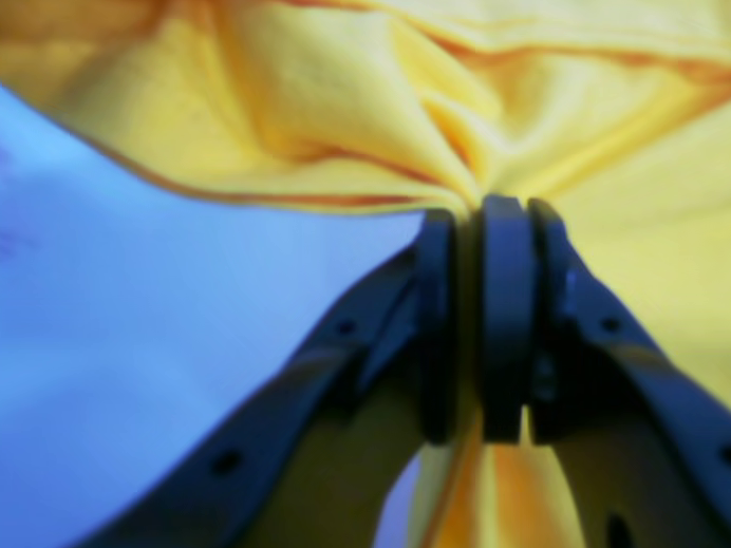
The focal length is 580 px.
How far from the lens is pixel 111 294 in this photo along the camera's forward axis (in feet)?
0.940

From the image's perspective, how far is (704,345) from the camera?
168mm

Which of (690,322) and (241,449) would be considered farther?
(690,322)

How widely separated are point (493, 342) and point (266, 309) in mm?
183

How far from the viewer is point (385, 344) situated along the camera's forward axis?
0.279ft

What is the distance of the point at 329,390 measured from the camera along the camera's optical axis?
0.075 m

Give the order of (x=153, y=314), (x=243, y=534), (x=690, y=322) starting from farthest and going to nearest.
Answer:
(x=153, y=314)
(x=690, y=322)
(x=243, y=534)

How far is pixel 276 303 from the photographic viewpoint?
0.857 feet

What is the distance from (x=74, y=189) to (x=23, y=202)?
2.5cm

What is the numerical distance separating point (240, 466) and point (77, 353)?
0.253 metres

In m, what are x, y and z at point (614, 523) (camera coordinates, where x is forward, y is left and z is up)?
(0.074, -0.034, -0.034)

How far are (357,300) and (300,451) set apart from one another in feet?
0.103

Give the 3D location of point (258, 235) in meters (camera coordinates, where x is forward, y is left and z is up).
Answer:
(0.262, 0.044, 0.017)

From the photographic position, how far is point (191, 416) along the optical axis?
0.910ft

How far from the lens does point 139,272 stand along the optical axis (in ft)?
0.928

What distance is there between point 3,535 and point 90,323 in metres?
0.108

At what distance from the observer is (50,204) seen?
0.953 ft

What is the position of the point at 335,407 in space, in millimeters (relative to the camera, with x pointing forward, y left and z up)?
(75, 3, -17)

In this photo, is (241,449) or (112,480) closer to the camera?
(241,449)

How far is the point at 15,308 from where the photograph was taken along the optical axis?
0.297 meters

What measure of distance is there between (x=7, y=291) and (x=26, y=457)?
0.076 m

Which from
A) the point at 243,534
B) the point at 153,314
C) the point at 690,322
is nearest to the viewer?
the point at 243,534
